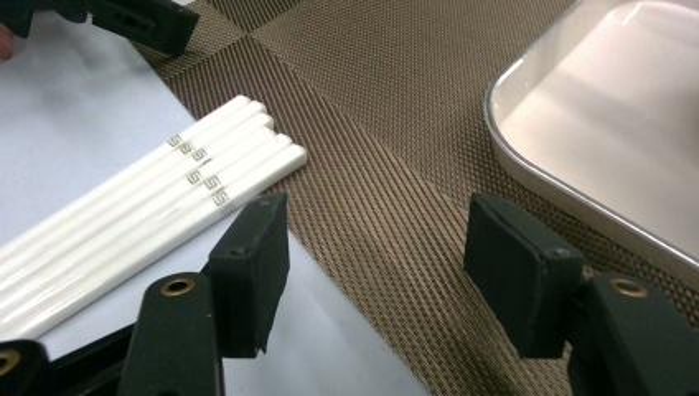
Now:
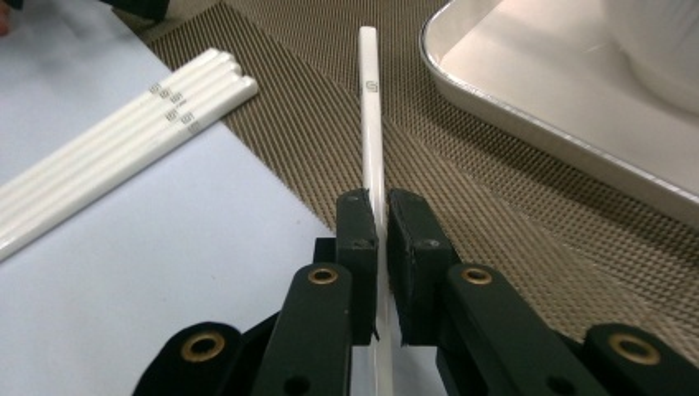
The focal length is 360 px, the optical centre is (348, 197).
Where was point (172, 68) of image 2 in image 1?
[193, 114]
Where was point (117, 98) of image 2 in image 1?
[131, 145]
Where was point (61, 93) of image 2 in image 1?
[67, 134]
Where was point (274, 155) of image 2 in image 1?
[313, 232]
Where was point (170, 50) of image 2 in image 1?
[191, 90]
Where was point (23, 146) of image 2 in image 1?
[22, 198]
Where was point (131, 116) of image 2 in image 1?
[147, 173]
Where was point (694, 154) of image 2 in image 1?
out of view
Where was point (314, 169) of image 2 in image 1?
[359, 253]
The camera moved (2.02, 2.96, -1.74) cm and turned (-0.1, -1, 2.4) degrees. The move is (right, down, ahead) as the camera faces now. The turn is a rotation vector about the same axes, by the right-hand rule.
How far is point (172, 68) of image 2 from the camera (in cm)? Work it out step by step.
Same point in image 1: (193, 114)
Lens distortion: small
Corrected for the turn = (193, 114) rotated by (0.1, 1, -2.4) degrees = (197, 120)
Shift in y = 120 - 68 = 52 px
Pixels from centre = 120 - 197 = -77 px
Depth = (focal length * move down - pixels from centre * move ahead) / shift = (360 * 2.96 - (-77) * (-1.74)) / 52 = (1065.6 - 133.98) / 52 = 931.62 / 52 = 17.9 cm
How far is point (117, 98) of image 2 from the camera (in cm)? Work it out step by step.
Same point in image 1: (131, 145)
Lens distortion: small
Corrected for the turn = (131, 145) rotated by (0.1, 1, -2.4) degrees = (137, 154)
Shift in y = 154 - 98 = 56 px
Pixels from centre = 154 - 197 = -43 px
Depth = (focal length * move down - pixels from centre * move ahead) / shift = (360 * 2.96 - (-43) * (-1.74)) / 56 = (1065.6 - 74.82) / 56 = 990.78 / 56 = 17.7 cm
